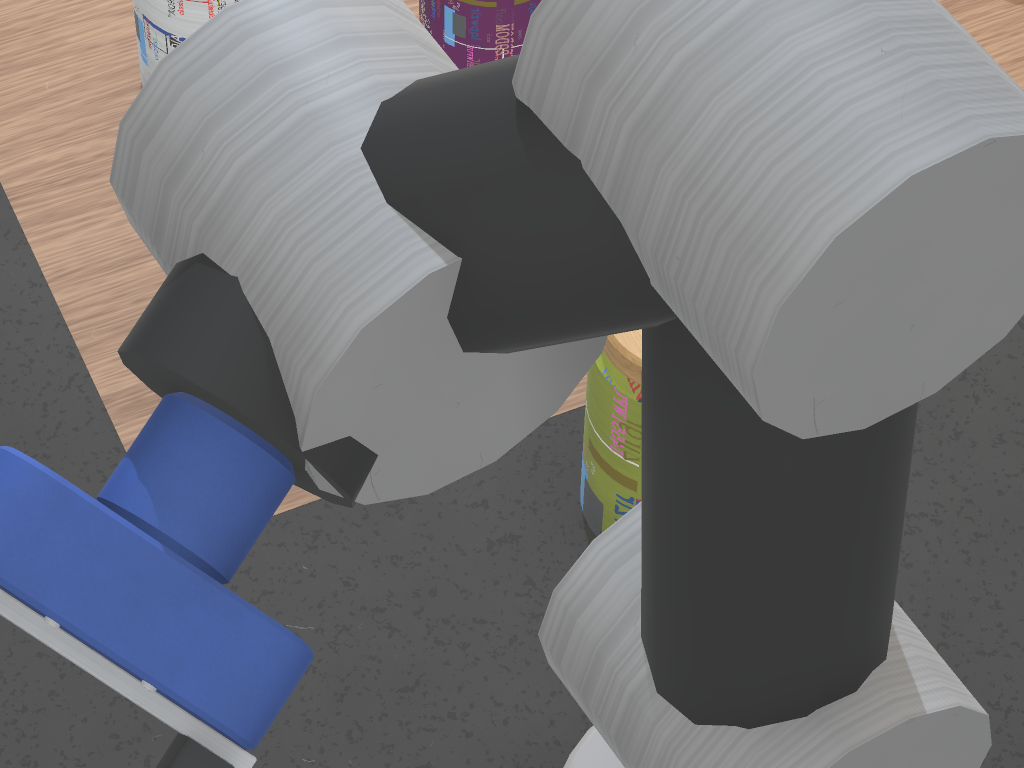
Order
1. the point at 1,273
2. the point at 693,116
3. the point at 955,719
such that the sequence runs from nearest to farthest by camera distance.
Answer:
the point at 693,116
the point at 955,719
the point at 1,273

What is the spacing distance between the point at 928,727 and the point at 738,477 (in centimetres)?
16.8

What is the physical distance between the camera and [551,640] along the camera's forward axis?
1154 mm

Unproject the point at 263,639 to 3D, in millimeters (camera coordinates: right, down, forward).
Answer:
(-72, 75, 965)

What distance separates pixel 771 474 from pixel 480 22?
0.510m

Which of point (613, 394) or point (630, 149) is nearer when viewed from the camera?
point (630, 149)

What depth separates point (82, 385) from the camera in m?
1.390

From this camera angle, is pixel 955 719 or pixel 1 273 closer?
pixel 955 719

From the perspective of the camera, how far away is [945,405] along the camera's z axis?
1.392 meters

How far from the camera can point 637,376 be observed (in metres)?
1.244

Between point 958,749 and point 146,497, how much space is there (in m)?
0.318

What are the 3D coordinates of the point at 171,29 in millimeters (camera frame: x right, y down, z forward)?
(-146, -152, 1421)

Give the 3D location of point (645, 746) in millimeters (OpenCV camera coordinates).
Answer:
(45, 123, 1120)

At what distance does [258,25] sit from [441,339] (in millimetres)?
112

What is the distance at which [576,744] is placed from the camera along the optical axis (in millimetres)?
1290

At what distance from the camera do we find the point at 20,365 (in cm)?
139.6

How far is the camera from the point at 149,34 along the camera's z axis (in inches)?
56.56

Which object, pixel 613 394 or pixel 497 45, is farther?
pixel 497 45

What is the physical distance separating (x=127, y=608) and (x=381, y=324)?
0.113m

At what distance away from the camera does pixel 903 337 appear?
88.8 centimetres

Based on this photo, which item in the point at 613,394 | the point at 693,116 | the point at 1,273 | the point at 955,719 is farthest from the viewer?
the point at 1,273

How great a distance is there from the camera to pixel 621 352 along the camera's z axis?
4.073ft

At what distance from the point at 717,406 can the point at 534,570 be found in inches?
15.82
